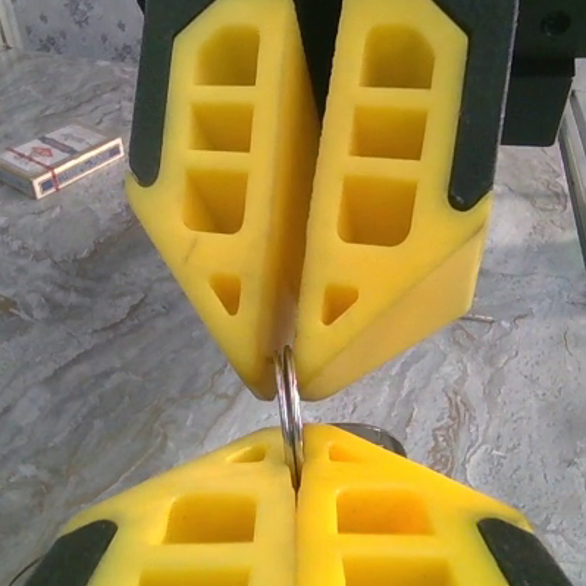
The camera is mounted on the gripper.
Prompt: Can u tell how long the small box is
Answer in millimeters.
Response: 96 millimetres

